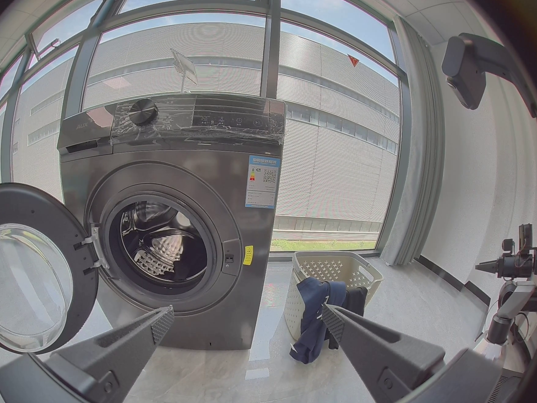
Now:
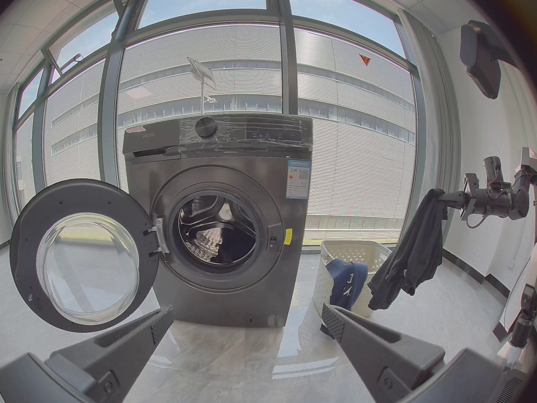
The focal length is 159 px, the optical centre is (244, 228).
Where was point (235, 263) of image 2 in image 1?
[188, 280]
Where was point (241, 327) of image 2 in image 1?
[201, 349]
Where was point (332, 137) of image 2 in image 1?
[311, 140]
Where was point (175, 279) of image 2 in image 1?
[120, 297]
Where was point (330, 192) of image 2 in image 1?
[306, 197]
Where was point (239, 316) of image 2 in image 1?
[197, 339]
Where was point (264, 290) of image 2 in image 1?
[222, 314]
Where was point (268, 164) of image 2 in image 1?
[223, 161]
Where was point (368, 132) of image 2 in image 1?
[350, 135]
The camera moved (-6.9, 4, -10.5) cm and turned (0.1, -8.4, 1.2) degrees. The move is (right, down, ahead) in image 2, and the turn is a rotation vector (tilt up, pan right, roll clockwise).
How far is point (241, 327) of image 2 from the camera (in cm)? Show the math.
In image 1: (201, 349)
Lens distortion: too large to triangulate
Depth ~ 67.2 cm
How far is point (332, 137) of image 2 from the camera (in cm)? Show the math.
In image 1: (311, 140)
Lens distortion: too large to triangulate
Depth ~ 105.1 cm
